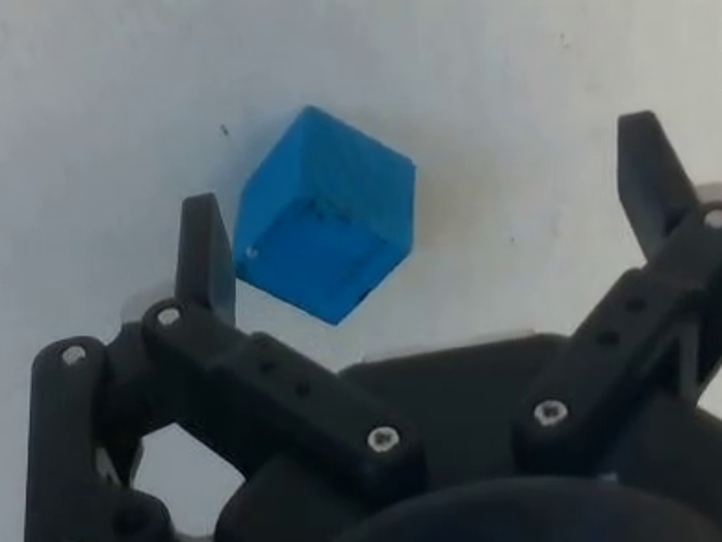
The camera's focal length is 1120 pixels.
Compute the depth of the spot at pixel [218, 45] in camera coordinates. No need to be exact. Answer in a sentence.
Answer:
I'd estimate 40 cm.
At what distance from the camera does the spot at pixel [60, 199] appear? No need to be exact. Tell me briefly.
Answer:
Around 46 cm.
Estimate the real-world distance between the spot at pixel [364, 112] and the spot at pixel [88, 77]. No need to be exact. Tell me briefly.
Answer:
Close to 10 cm.
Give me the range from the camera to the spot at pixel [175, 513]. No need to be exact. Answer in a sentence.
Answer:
I'd estimate 62 cm.
